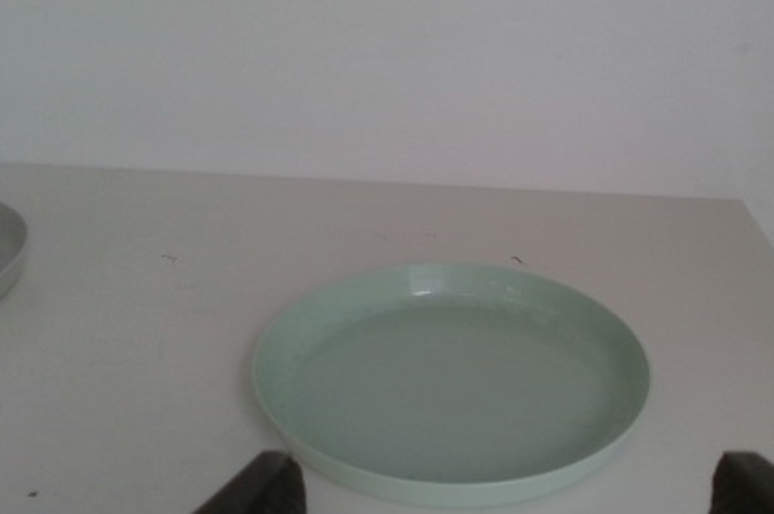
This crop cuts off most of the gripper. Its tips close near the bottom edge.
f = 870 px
fingers to the mint green bowl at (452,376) forward along the tool axis: 28.4 cm.
the mint green bowl L/R of the gripper: Left.
